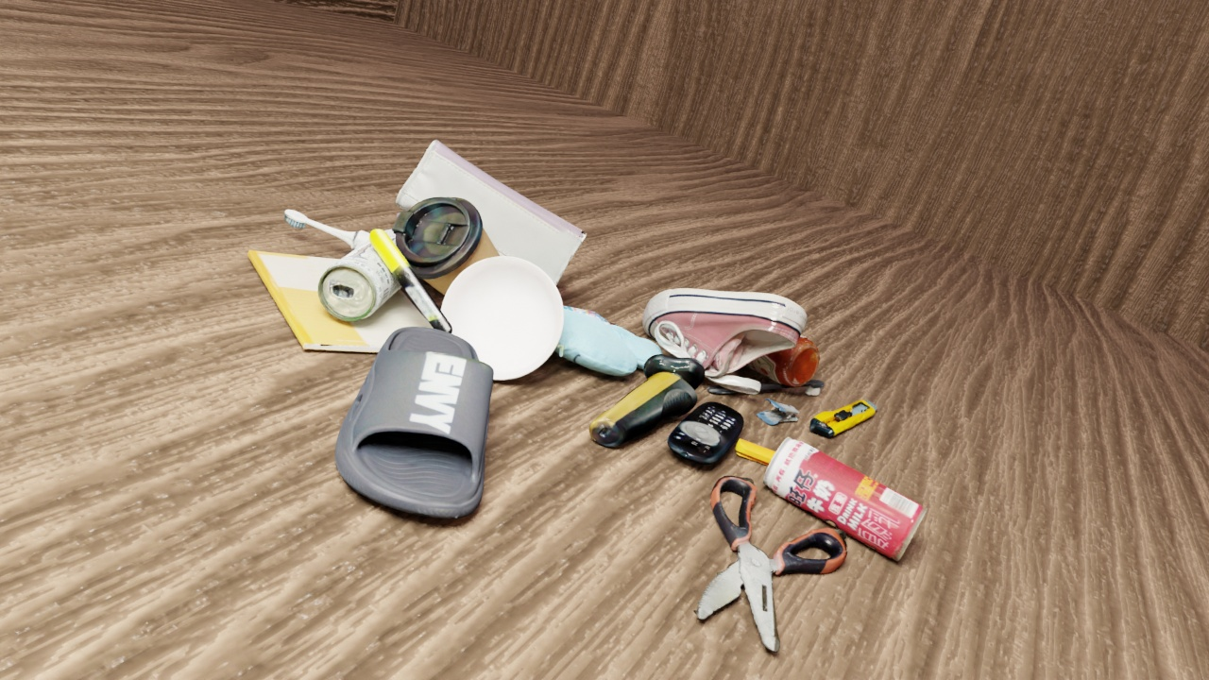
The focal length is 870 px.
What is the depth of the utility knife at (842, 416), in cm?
100.8
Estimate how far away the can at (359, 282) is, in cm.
85.9
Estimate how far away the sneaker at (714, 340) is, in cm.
95.5
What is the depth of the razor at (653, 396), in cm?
82.5
